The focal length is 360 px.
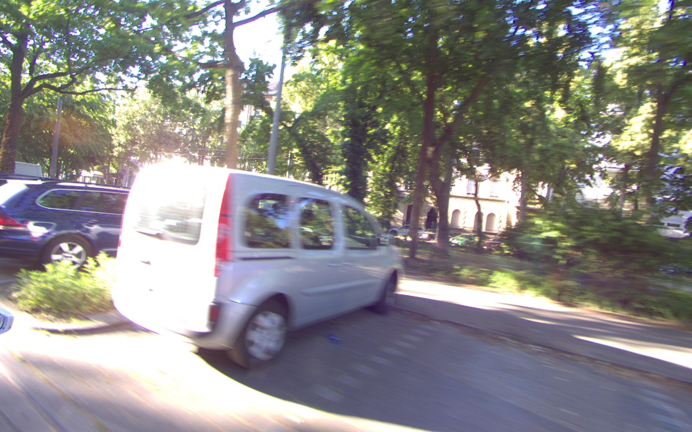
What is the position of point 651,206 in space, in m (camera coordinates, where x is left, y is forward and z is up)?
(-7.54, 8.82, 0.47)

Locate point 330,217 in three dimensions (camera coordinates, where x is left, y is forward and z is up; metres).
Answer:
(0.21, 4.23, 0.09)

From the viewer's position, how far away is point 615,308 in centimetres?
727

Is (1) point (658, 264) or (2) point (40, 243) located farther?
(1) point (658, 264)

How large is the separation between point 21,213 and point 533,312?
860 centimetres

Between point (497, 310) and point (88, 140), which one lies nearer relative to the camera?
point (497, 310)

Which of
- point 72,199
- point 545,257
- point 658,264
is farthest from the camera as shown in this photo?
point 545,257

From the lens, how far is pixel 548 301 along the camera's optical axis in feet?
25.4

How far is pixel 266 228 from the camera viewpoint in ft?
12.0

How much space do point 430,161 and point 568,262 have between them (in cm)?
464

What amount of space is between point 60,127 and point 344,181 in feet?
68.9

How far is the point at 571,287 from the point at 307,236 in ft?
21.8

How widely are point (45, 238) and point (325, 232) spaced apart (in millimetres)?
4704

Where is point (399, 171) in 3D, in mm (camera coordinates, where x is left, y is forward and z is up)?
(-2681, 18356, 2694)

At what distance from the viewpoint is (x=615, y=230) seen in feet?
25.6

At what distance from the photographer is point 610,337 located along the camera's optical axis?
214 inches

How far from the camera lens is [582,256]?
25.9ft

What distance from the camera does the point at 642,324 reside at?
21.6 ft

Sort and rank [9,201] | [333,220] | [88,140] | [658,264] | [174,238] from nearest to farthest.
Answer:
[174,238] < [333,220] < [9,201] < [658,264] < [88,140]

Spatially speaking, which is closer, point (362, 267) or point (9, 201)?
point (362, 267)

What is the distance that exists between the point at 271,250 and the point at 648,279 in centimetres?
801

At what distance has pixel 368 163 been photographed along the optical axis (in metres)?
15.9

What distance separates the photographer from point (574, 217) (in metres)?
8.27
